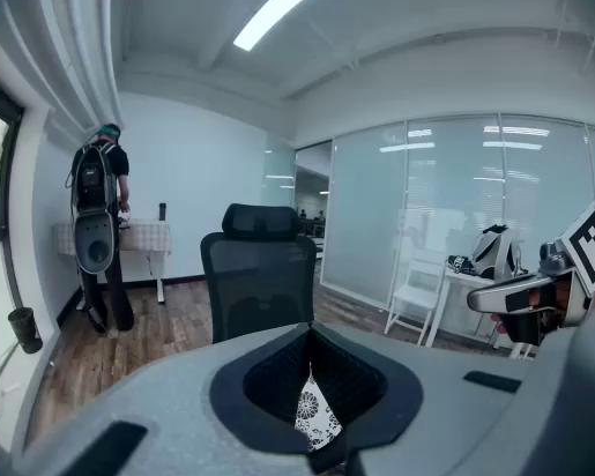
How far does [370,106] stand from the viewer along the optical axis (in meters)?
1.954

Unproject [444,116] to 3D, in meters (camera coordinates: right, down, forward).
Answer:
(1.596, -1.344, 1.323)

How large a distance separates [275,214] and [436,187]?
1747mm

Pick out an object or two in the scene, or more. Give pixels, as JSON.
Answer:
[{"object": "cushion", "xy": [315, 414]}]

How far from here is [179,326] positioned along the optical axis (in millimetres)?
1313

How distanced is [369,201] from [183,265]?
2.578m

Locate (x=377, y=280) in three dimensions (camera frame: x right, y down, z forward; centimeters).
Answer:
(99.0, 52.8, 202.8)

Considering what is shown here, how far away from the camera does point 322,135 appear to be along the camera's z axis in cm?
256.9

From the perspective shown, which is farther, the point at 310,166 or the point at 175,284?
the point at 310,166

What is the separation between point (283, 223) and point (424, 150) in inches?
73.80

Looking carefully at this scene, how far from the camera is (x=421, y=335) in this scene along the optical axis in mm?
1241

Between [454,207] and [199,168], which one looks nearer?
[454,207]

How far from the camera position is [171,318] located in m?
1.392

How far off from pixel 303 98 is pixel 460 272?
3.656 meters

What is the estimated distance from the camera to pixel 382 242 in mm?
1971

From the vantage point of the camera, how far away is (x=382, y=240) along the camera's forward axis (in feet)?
6.465

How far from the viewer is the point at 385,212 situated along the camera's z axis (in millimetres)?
1942

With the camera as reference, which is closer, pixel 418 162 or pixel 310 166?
pixel 418 162
